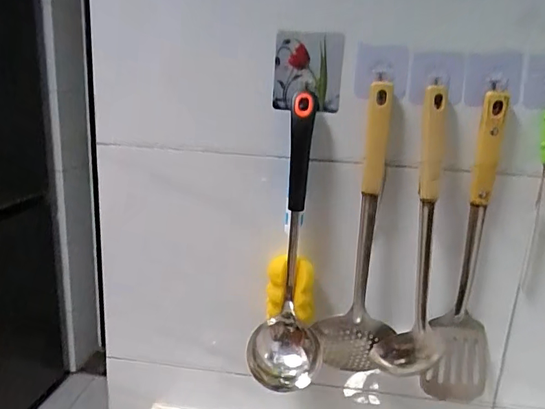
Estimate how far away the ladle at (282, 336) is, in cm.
51.2
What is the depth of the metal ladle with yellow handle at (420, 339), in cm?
50.8
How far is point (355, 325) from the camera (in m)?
0.503
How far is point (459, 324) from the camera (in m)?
0.486
